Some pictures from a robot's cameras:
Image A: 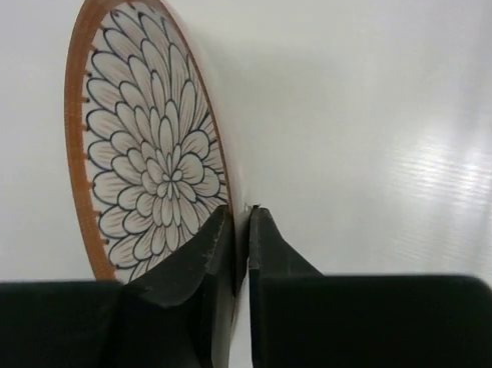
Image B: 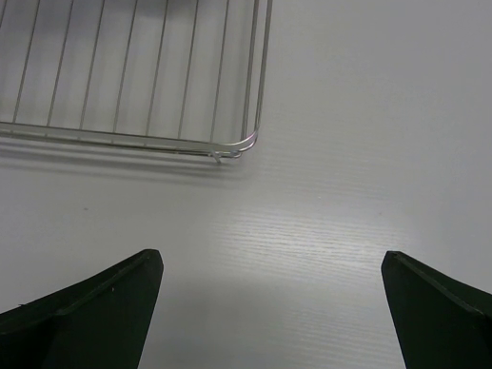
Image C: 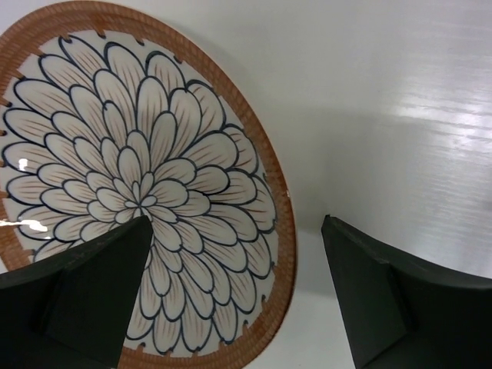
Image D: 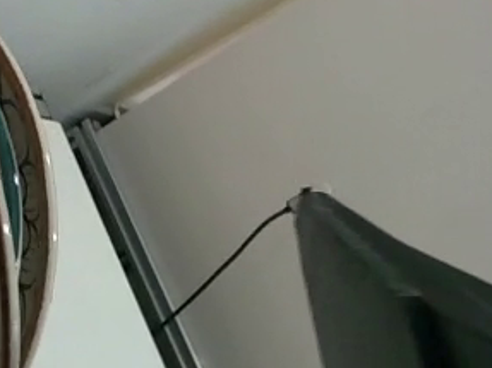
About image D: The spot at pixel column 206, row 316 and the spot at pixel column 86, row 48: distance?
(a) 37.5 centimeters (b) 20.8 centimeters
(a)
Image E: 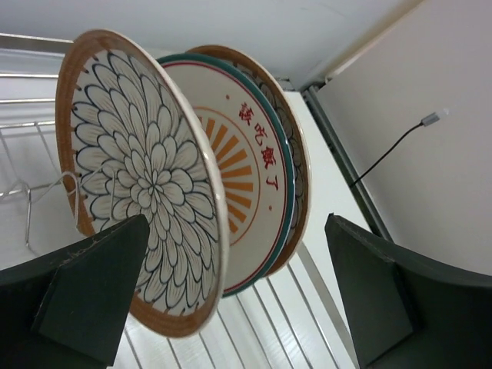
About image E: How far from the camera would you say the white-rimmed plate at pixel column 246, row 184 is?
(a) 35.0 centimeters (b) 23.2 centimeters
(b)
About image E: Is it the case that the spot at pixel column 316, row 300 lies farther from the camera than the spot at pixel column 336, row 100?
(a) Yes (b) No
(b)
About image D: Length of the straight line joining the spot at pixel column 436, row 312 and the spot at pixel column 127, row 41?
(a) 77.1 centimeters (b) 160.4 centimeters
(a)
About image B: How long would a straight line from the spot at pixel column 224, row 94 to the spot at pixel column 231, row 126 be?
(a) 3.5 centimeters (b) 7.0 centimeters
(a)
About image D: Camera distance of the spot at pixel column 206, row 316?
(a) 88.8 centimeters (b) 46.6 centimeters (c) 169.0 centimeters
(a)
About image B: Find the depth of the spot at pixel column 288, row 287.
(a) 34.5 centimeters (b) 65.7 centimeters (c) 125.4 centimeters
(a)
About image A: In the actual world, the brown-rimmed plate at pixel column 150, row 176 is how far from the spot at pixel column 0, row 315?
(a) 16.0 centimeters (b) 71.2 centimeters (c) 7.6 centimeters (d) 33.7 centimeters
(a)
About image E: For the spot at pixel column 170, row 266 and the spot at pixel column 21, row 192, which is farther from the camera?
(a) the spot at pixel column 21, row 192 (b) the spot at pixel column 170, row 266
(a)
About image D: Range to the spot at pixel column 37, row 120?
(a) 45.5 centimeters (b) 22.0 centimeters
(b)
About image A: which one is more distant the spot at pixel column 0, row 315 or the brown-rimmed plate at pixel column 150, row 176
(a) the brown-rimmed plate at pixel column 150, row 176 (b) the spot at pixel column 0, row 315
(a)
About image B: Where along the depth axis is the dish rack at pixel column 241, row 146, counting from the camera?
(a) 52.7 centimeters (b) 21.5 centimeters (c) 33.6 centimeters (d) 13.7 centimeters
(c)
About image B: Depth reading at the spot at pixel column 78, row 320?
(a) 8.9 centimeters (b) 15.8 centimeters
(a)
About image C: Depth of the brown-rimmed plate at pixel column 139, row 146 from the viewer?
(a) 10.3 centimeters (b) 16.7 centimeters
(b)
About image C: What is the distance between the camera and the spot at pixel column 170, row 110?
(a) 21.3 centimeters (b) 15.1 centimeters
(b)
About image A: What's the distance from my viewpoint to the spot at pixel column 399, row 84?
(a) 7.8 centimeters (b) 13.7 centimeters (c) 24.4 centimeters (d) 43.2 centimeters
(c)
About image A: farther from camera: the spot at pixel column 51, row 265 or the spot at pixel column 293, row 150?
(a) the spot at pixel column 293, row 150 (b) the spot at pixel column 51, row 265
(b)
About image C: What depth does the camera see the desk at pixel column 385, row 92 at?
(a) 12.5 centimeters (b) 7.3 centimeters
(a)
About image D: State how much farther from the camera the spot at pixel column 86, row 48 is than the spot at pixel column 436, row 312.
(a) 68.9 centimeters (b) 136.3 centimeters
(a)
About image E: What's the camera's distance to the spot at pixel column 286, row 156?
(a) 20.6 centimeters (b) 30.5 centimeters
(a)
